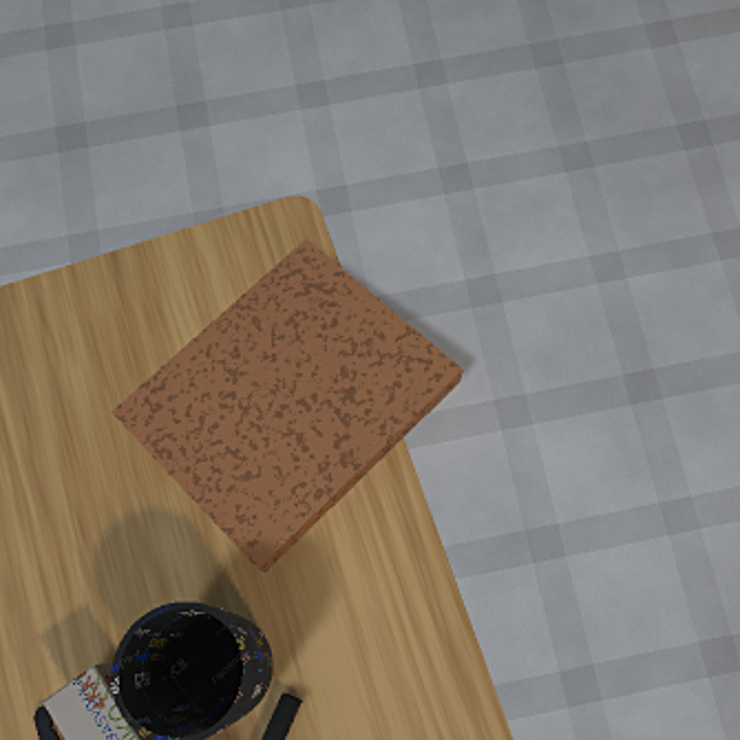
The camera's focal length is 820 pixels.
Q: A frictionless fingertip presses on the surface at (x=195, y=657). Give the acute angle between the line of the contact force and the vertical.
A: 0°
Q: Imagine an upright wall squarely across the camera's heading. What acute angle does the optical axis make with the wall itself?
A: 19°
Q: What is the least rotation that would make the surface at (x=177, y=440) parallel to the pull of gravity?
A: 80°
